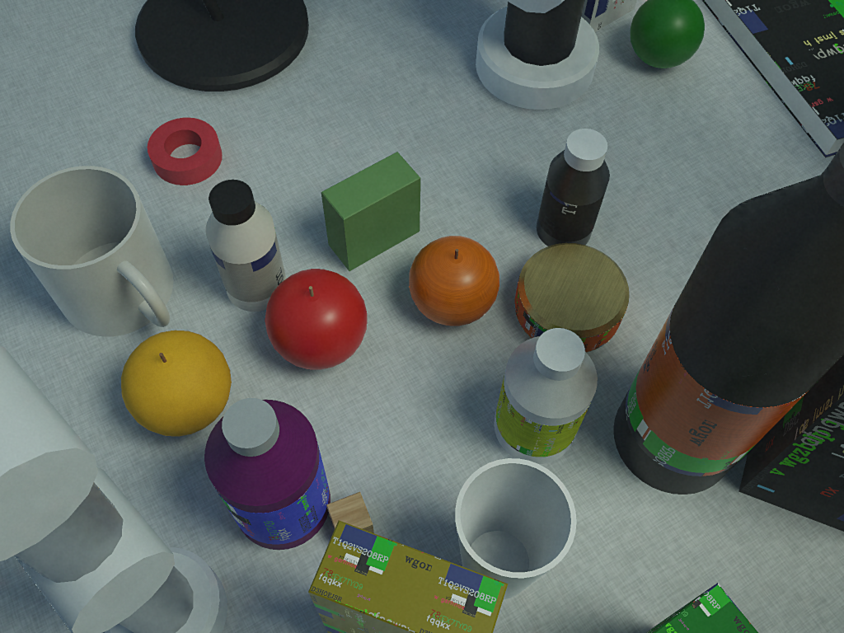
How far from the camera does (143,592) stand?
41.6 cm

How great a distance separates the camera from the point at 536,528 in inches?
21.52

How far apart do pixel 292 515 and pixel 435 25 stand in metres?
0.522

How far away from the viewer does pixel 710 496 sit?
23.76 inches

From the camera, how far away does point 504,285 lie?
2.257 ft

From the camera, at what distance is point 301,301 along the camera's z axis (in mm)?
598

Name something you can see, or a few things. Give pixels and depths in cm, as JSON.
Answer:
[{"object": "bottle", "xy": [574, 189], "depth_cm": 63.8}]

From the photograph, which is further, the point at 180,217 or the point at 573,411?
the point at 180,217

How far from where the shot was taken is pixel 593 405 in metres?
0.637

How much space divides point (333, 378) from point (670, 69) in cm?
44.7

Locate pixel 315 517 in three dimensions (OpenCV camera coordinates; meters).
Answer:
(-0.070, 0.132, 0.560)

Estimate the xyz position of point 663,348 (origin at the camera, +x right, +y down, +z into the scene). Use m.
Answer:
(0.143, 0.019, 0.503)

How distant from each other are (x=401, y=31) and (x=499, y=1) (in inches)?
4.25

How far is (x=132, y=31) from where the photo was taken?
82.4 centimetres

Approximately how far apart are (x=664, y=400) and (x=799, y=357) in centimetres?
11.3

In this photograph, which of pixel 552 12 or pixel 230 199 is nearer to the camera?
pixel 230 199

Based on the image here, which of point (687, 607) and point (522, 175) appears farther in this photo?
point (522, 175)

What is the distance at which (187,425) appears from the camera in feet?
1.907
